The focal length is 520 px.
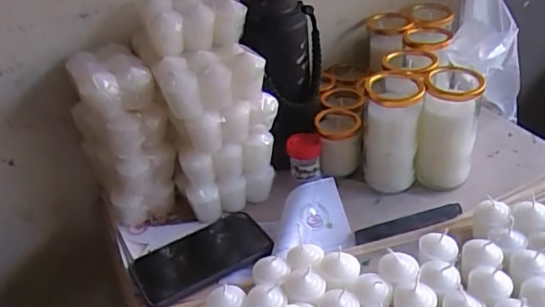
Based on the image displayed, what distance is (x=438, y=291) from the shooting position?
49.8 centimetres

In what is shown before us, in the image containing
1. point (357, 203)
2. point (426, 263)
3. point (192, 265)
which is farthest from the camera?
point (192, 265)

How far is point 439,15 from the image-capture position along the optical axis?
884 mm

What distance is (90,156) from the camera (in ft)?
2.150

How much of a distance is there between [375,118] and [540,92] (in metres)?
0.629

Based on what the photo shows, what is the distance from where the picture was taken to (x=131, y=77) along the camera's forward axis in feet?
1.843

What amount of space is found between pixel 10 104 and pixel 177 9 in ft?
0.778

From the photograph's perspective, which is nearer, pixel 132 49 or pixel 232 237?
pixel 132 49

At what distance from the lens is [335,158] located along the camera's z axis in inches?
27.82

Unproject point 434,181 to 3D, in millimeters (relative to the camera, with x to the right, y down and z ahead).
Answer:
(213, 38, 683)

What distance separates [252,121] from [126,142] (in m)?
0.145

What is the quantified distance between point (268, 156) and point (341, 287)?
20.5cm

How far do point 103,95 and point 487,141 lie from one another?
0.540m

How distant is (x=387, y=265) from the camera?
20.66 inches

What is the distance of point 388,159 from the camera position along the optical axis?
638 mm

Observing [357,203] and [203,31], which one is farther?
[357,203]

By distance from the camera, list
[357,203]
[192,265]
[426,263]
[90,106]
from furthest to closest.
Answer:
[192,265]
[357,203]
[90,106]
[426,263]

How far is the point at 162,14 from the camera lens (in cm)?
59.3

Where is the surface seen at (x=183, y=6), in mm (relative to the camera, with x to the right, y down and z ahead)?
(-105, -173, 609)

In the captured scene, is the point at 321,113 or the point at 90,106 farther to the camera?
the point at 321,113

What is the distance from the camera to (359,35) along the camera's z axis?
830 millimetres

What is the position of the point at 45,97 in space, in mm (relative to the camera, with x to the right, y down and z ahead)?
(-282, -69, 643)

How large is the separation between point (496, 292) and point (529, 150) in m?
0.319
